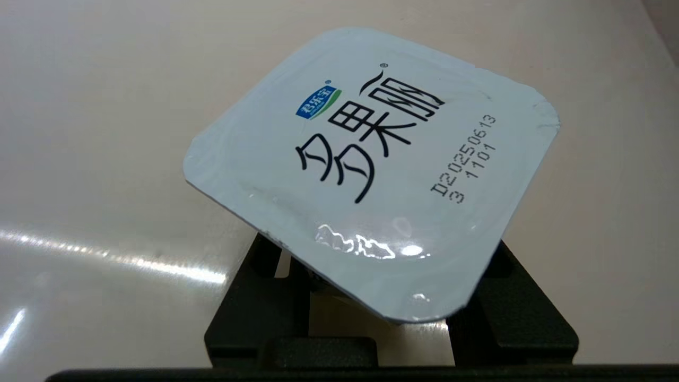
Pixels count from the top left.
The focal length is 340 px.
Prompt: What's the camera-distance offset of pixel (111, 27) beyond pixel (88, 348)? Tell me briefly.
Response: I'd say 6.5cm.

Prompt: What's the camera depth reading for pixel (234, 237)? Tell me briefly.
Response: Close to 12.7cm.

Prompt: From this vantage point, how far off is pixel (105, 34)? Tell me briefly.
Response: Roughly 16.4cm.

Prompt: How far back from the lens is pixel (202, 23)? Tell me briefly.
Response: It's roughly 18.1cm from the lens.

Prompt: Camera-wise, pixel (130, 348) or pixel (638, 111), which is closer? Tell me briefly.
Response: pixel (130, 348)

